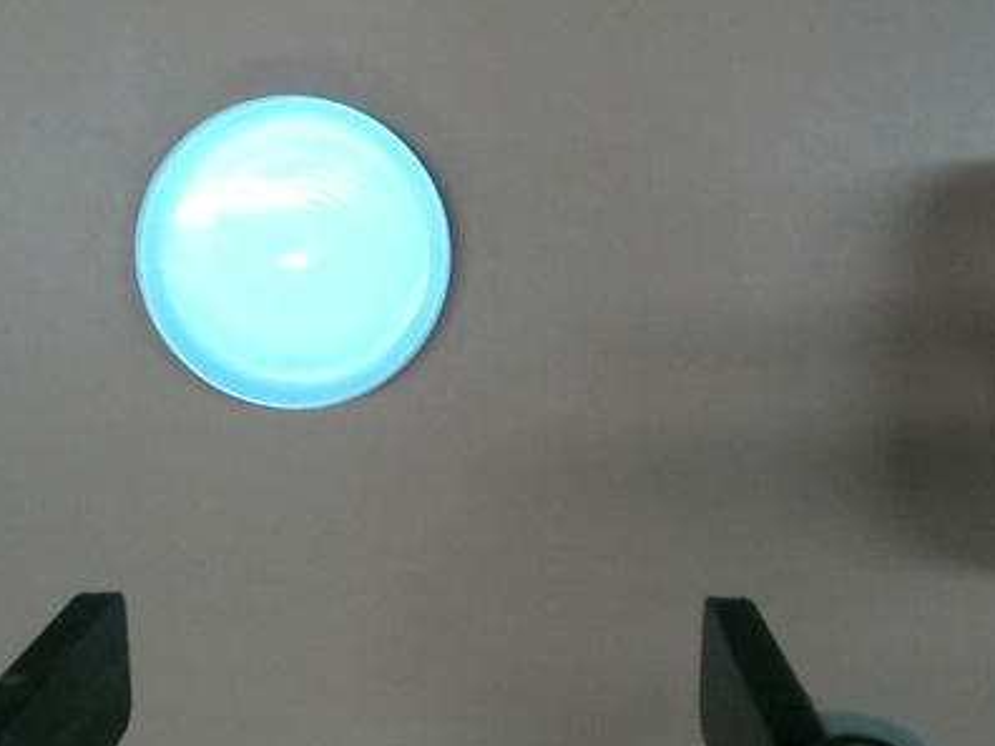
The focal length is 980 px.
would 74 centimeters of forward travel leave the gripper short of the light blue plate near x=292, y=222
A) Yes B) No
B
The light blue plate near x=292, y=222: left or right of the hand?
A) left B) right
A
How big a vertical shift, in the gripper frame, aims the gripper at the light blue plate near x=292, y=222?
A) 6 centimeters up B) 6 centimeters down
A
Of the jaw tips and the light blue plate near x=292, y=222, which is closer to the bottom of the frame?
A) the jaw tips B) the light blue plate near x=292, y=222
A
